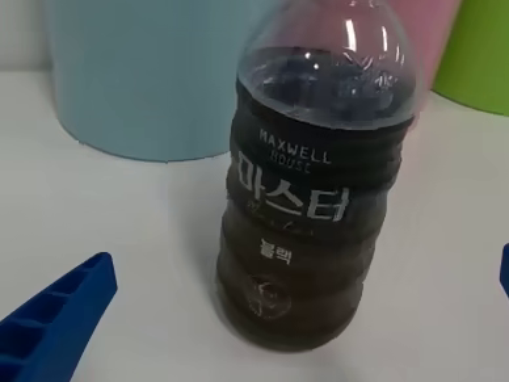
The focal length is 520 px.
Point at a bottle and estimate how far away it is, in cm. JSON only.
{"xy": [324, 108], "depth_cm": 16.7}
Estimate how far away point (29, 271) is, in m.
0.24
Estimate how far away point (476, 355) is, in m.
0.24
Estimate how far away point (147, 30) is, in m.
0.29
